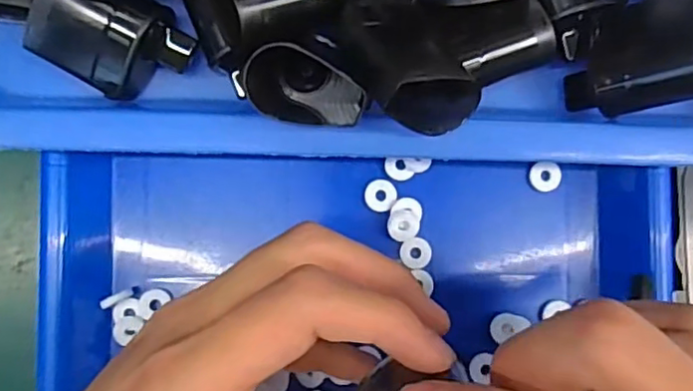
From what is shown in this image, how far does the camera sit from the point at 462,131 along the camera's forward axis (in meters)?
0.264

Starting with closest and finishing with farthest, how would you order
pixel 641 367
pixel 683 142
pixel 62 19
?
pixel 641 367 → pixel 62 19 → pixel 683 142

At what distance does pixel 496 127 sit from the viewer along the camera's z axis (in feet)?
0.860

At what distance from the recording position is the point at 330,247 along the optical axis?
0.179 metres

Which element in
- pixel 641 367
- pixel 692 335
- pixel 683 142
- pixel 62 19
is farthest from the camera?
pixel 683 142

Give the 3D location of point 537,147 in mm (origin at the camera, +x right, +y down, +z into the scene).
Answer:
(81, -20, 262)

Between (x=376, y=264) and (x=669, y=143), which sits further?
(x=669, y=143)

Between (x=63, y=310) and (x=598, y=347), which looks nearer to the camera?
(x=598, y=347)

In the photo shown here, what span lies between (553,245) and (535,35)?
95mm

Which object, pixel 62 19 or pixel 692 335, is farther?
pixel 62 19

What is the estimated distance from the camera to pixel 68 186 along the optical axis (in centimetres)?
24.2

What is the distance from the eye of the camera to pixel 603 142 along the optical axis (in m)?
0.255

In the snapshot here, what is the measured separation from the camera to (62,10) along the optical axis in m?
0.215

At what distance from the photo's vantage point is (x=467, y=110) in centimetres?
20.4

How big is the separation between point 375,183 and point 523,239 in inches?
2.74

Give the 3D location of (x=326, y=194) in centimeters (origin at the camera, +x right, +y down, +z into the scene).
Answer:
(-0.9, -0.1, 27.4)

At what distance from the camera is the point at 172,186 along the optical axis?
26.8 cm

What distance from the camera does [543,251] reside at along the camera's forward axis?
10.60 inches

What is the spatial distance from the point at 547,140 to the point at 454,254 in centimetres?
6.3

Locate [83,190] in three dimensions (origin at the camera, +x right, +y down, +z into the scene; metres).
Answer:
(-0.105, -0.002, 0.247)

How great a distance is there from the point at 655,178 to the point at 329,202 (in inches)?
5.31
